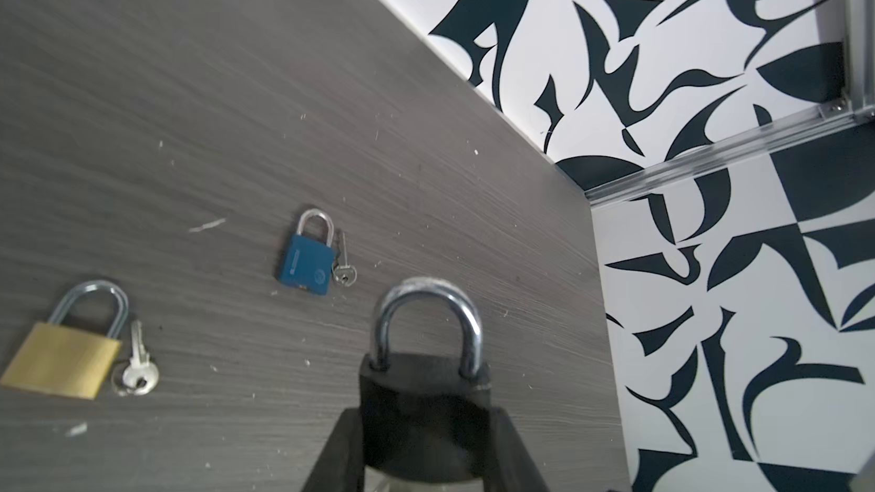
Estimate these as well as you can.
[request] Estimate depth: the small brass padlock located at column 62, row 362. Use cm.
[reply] 17.0
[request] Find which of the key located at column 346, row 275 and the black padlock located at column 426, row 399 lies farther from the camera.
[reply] key
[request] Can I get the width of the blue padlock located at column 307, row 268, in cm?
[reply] 3.6
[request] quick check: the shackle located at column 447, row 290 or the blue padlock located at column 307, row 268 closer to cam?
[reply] shackle
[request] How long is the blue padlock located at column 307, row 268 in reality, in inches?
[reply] 2.5
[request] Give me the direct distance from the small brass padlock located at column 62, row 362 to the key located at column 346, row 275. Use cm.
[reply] 17.1
